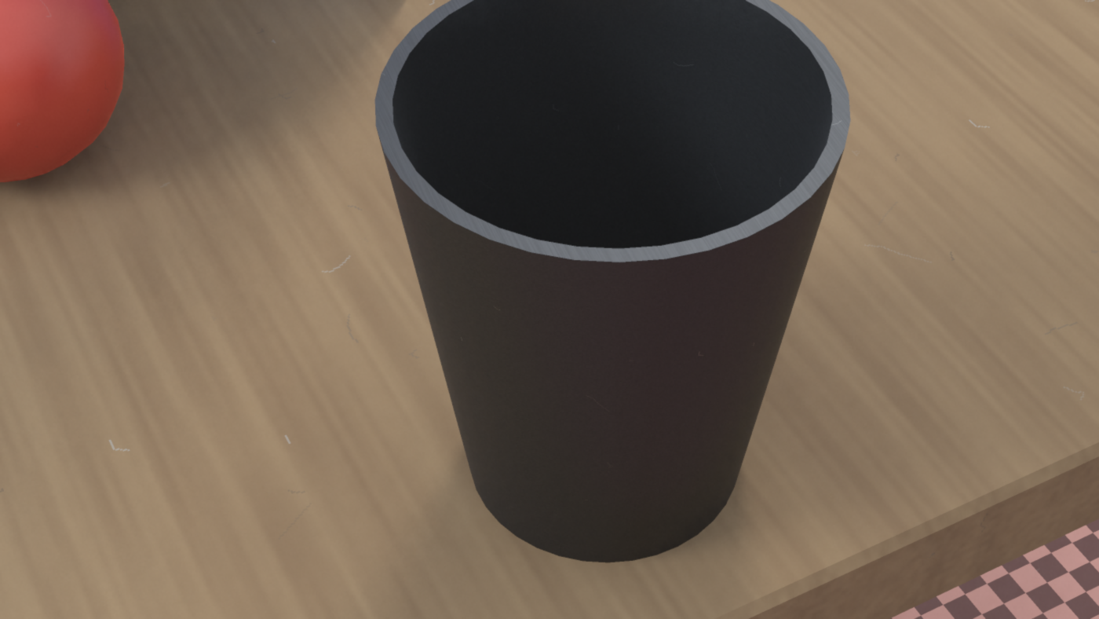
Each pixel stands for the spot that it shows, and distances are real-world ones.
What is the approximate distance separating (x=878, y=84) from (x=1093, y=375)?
0.108 meters

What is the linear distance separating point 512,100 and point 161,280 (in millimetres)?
112

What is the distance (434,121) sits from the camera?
0.317 meters

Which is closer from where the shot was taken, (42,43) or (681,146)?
(681,146)

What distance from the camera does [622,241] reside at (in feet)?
1.177

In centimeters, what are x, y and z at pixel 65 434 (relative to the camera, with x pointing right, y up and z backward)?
(-10.3, -2.7, -36.8)

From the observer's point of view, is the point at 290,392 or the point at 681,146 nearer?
the point at 681,146

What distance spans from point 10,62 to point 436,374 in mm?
119

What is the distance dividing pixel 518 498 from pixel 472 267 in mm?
70

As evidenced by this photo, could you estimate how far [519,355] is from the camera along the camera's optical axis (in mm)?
293

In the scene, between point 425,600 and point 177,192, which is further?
point 177,192

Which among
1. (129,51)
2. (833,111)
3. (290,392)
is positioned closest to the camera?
(833,111)

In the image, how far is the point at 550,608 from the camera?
1.100ft

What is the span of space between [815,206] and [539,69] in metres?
0.073

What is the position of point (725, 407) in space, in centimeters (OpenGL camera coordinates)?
(3.2, -1.8, -31.1)

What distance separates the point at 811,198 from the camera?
277mm

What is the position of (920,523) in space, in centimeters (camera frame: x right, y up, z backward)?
(7.5, -4.3, -34.9)

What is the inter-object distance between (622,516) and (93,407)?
0.402ft

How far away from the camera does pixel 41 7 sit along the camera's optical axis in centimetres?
39.1

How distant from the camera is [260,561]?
1.128 ft

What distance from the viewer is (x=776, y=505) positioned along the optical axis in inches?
13.88

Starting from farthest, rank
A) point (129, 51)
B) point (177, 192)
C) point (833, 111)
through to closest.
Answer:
point (129, 51) → point (177, 192) → point (833, 111)

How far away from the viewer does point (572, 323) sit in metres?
0.280
